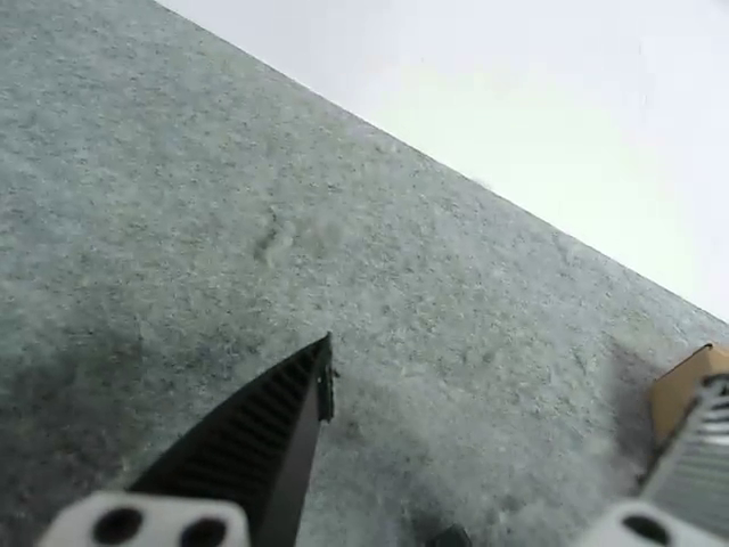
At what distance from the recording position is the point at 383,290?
0.303 metres

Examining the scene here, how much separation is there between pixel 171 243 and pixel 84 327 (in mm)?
64

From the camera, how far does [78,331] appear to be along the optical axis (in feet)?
0.684

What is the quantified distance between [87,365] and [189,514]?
15.4 cm

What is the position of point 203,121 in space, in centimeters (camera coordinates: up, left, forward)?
(10.2, 10.7, 34.4)

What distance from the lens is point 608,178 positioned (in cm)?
42.2

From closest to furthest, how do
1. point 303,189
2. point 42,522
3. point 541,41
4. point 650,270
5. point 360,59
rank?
point 42,522
point 303,189
point 541,41
point 360,59
point 650,270

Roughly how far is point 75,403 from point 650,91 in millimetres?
410

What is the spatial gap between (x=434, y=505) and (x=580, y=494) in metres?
0.088

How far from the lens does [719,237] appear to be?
0.427 meters

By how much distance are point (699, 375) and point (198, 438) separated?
31.9 cm

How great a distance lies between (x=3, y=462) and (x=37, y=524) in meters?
0.024

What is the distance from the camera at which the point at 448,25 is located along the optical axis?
38.7cm

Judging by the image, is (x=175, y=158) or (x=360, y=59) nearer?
(x=175, y=158)

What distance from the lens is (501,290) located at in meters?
0.355

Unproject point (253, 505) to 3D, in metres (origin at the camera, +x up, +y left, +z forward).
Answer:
(-0.036, 0.017, 0.080)

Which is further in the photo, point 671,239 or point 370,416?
point 671,239

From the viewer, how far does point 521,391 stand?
292mm

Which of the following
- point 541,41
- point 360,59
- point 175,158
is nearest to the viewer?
point 175,158

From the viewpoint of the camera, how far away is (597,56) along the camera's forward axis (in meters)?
0.373

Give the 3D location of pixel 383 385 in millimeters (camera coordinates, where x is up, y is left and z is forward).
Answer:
(-55, -10, 253)

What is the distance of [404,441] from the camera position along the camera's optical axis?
0.236m
